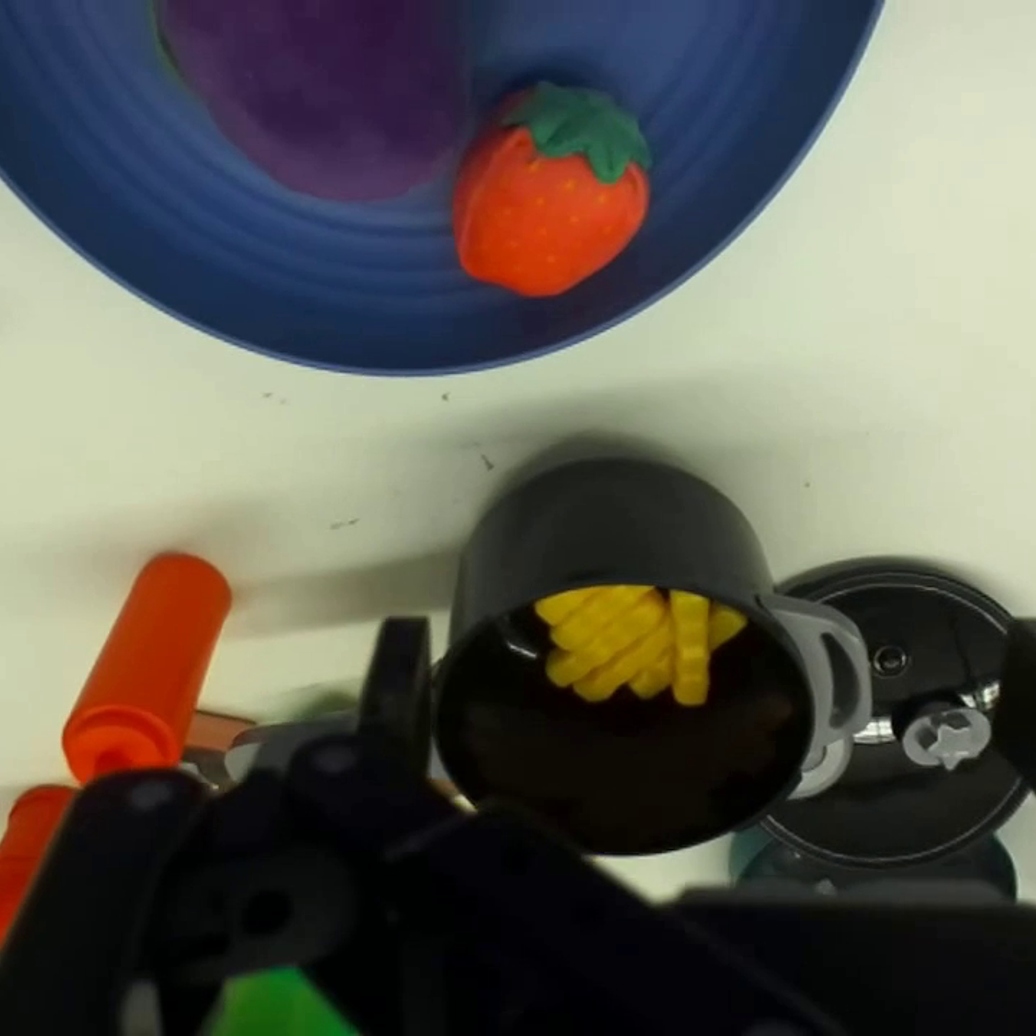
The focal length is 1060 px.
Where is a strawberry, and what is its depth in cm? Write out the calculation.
Pixel: (553, 203)
Endpoints: (485, 282), (618, 107)
Size in the image = √((618 − 485)² + (282 − 107)²) = 220 px
True size ≈ 5.7 cm
Distance = focal length × true size ÷ size in the image = 1060 × 5.7 ÷ 220 = 27.5 cm
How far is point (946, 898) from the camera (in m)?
0.097
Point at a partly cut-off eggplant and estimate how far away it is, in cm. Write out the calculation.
Pixel: (344, 102)
Endpoints: (200, 102), (471, 102)
Size in the image = 471 − 200 = 271 px
True size ≈ 7.7 cm
Distance = focal length × true size ÷ size in the image = 1060 × 7.7 ÷ 271 = 30.1 cm
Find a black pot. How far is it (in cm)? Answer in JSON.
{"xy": [609, 533], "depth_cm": 30.8}
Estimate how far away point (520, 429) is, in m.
0.361
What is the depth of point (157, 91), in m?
0.301
